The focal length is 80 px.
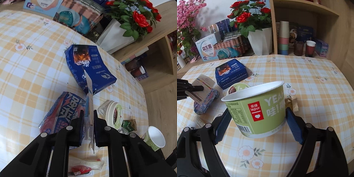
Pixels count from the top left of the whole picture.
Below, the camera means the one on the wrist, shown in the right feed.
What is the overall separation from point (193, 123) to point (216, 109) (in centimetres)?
11.4

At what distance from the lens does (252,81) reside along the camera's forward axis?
12.89 inches

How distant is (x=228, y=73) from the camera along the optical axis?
35.4 cm

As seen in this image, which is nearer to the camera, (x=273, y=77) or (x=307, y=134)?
(x=307, y=134)

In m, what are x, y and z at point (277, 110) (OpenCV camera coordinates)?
(0.013, 0.023, 0.087)

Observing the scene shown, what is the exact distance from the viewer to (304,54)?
520 mm

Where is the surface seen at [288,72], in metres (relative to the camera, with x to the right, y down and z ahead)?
(0.100, -0.068, 0.350)

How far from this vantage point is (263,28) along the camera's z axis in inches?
15.23

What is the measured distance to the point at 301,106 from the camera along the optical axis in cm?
23.3

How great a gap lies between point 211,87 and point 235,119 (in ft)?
0.742

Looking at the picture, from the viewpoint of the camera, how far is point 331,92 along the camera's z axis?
0.841ft

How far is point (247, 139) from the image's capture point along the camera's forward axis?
0.179 meters

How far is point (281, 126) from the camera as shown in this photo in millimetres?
96

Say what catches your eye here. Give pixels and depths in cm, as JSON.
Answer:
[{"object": "white pot", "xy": [261, 39], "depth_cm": 43.5}]

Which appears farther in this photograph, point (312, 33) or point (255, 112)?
point (312, 33)

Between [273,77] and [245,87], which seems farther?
[273,77]

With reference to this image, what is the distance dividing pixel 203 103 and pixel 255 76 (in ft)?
0.766

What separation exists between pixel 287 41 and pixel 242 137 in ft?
1.750
